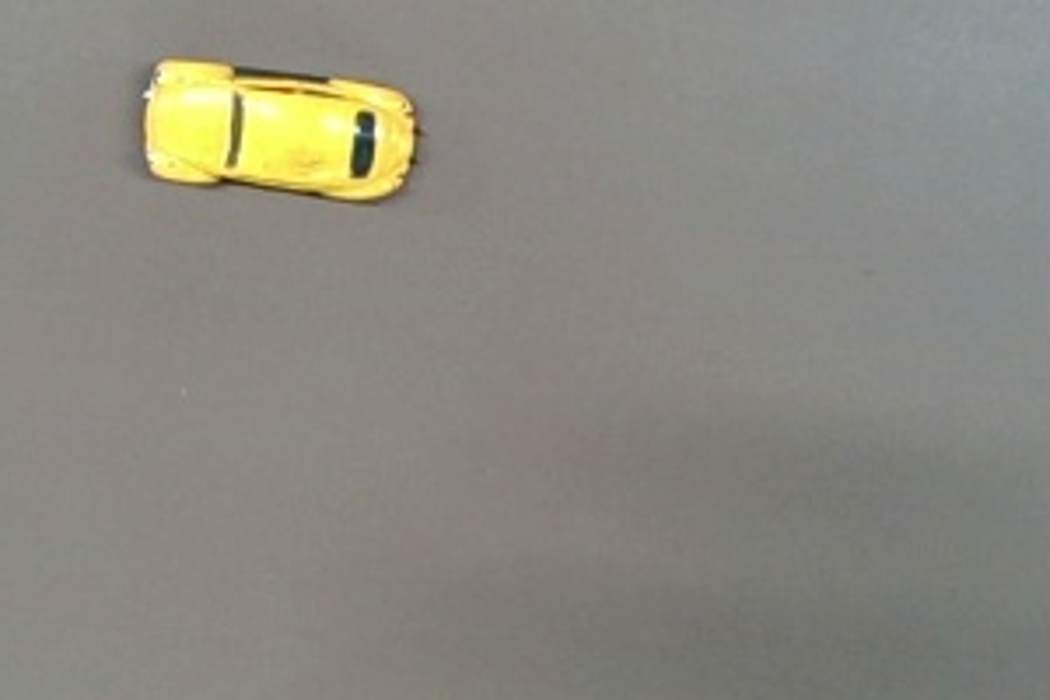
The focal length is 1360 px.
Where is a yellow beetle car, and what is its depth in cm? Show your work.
Location: (323, 134)
Endpoints: (146, 117), (414, 144)
Apparent span = √((414 - 146)² + (144 - 117)²) = 269 px
True span ≈ 10.6 cm
Depth = focal length · true span / apparent span = 1360 · 10.6 / 269 = 53.6 cm
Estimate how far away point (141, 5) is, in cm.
54.7
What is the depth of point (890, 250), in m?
0.56
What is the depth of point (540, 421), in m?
0.57
